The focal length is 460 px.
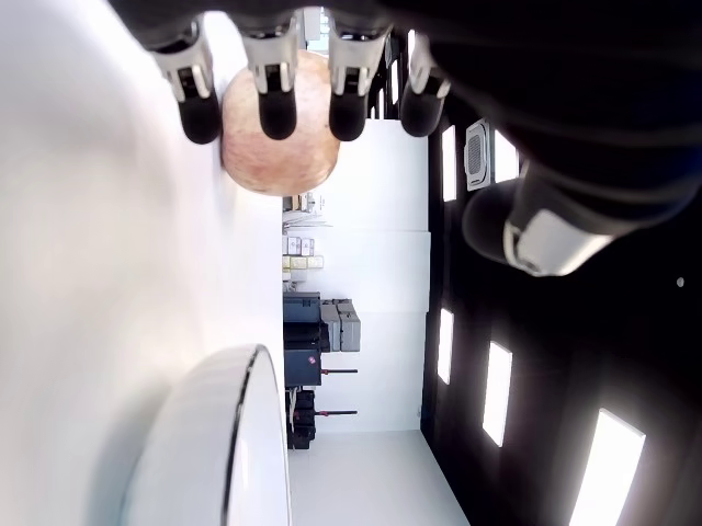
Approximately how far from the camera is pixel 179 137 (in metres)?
0.160

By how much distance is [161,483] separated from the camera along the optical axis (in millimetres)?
78

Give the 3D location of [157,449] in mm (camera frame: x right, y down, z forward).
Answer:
(-41, 40, 86)

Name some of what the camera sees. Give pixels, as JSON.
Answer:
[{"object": "apple", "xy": [280, 166]}]

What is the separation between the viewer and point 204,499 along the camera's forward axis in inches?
2.83

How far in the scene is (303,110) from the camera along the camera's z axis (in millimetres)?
215

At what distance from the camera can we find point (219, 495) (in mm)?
72

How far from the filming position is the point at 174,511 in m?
0.071

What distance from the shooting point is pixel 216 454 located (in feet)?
0.262

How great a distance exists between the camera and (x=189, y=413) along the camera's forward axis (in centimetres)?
9.3
